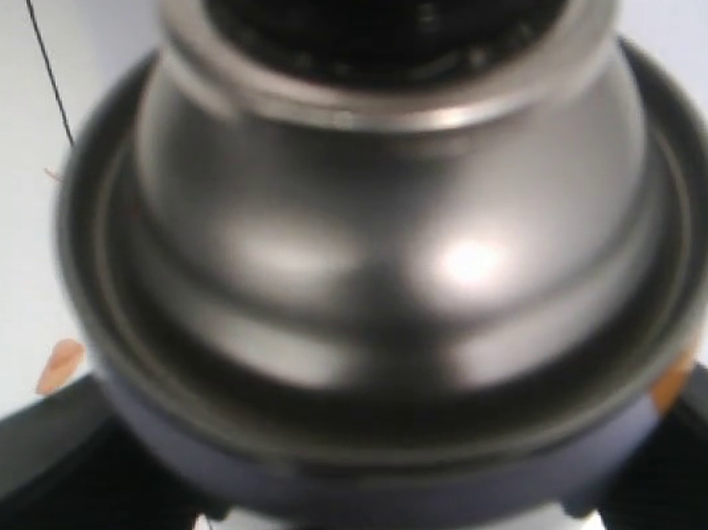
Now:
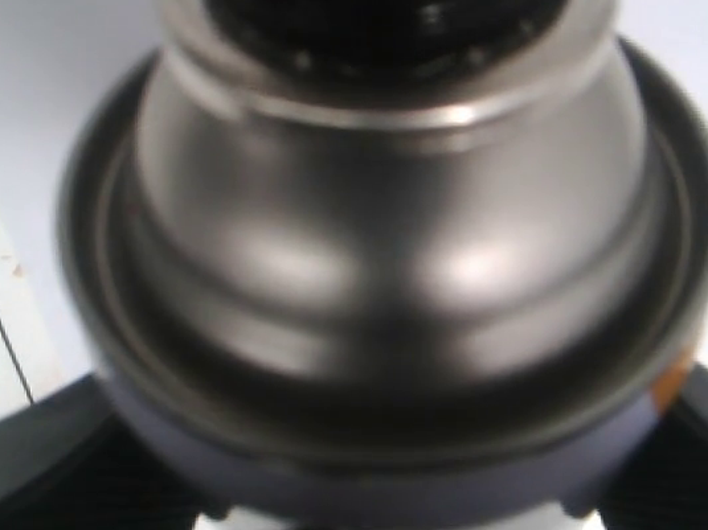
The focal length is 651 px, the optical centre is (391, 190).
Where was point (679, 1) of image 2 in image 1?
[698, 84]
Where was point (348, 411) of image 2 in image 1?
on the gripper
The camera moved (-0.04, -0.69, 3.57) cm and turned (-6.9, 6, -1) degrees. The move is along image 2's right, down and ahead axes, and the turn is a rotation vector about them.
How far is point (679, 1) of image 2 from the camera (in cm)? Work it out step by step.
In image 1: (698, 84)
Lens distortion: small
Without the rotation = (698, 84) rotated by (6.9, -6, 1) degrees = (627, 13)
Shift in x = 627 - 679 = -52 px
Pixels from centre = 627 - 391 = 236 px
Depth = (focal length · move right - pixels from centre · move ahead) / shift = (651 · (-0.04) - 236 · 3.57) / (-52) = (-26.04 - 842.52) / (-52) = -868.56 / (-52) = 16.7 cm
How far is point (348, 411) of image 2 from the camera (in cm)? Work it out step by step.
In image 1: it moves with the camera, so can't triangulate
Depth ≈ 7.5 cm
